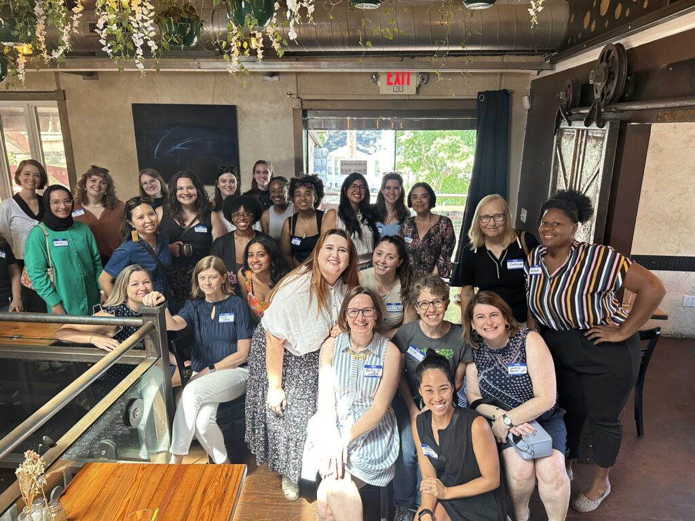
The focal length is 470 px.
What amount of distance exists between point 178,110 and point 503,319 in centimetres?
489

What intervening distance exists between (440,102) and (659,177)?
241 cm

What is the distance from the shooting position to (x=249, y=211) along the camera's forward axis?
3242 millimetres

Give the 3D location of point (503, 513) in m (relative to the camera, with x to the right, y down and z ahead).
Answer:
(0.68, 1.11, 2.07)

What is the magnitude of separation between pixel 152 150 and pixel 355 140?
8.14 feet

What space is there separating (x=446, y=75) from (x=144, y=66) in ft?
10.7

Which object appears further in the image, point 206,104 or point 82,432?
point 206,104

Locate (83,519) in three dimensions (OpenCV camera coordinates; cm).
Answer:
(-88, 86, 157)

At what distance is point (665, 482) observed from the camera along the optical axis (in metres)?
2.71

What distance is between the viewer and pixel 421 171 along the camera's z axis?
5.97 metres

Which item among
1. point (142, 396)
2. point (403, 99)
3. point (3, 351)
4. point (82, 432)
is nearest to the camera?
point (82, 432)

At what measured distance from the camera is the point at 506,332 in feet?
7.30

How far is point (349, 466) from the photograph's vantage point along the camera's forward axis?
2244 mm

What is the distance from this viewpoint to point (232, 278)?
3.22m

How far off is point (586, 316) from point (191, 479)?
1.95 metres

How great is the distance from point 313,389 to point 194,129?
168 inches

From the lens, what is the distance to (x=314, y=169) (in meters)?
6.02

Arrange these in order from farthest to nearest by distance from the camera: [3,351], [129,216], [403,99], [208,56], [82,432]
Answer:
[403,99], [208,56], [129,216], [3,351], [82,432]

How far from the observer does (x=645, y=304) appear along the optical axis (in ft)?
7.50

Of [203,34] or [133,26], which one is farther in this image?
[203,34]

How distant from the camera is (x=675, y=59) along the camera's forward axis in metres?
2.65

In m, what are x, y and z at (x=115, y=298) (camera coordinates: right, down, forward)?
(-1.32, 0.21, 2.68)

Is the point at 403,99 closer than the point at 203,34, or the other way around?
the point at 203,34
